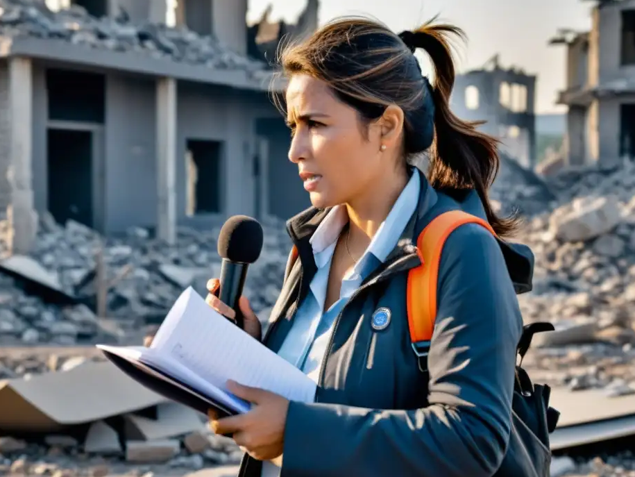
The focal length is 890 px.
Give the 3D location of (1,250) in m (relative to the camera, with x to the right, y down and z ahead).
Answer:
(-4.54, 0.18, 12.81)

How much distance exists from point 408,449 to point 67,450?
4.56m

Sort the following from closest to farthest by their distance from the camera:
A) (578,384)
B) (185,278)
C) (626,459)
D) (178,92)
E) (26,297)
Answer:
(626,459)
(578,384)
(26,297)
(185,278)
(178,92)

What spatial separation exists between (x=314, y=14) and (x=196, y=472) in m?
17.4

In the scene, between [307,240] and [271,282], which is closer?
[307,240]

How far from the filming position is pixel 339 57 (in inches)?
71.2

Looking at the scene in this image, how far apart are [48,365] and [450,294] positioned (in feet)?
22.9

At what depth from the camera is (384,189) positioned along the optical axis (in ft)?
6.31

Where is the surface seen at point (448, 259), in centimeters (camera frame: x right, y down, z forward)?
(24, 4, 167)

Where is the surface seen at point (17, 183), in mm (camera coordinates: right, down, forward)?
(-4386, -802, 13029)

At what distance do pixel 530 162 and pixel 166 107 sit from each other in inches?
1028

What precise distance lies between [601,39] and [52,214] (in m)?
18.5

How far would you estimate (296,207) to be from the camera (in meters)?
21.0

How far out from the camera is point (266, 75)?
17.3 m

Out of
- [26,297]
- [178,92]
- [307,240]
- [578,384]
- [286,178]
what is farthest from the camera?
[286,178]

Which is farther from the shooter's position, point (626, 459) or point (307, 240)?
point (626, 459)

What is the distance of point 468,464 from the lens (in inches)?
63.2

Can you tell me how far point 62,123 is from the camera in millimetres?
15038

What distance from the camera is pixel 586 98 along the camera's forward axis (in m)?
30.0

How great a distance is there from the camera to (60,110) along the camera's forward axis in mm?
16409

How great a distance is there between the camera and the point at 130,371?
6.05 ft

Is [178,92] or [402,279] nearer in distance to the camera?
[402,279]

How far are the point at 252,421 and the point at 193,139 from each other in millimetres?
16684
